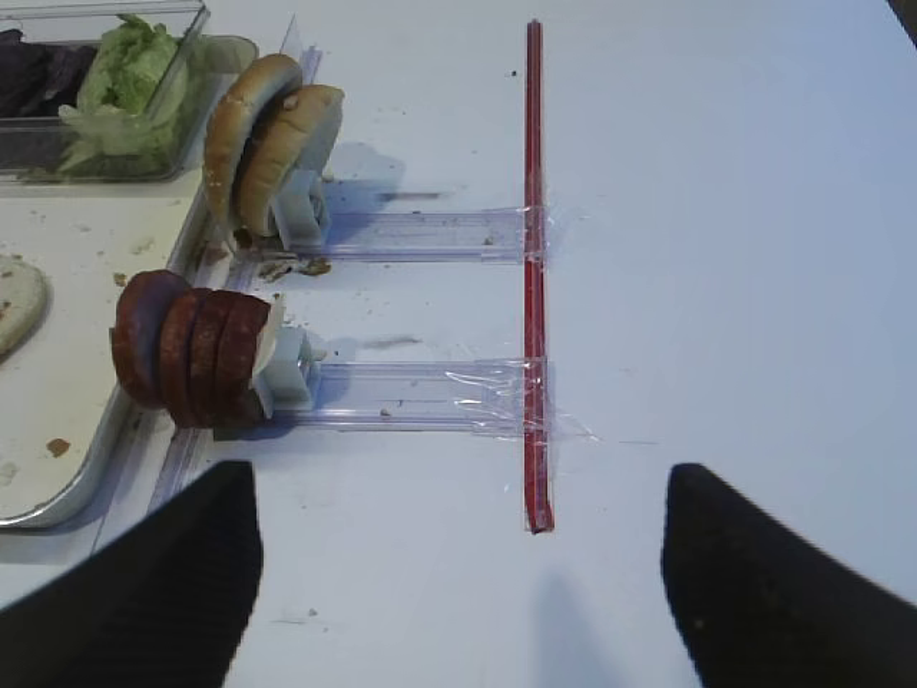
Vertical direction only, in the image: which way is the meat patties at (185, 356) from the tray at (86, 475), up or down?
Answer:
up
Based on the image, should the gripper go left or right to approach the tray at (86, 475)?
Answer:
left
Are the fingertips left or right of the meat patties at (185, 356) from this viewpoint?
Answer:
right
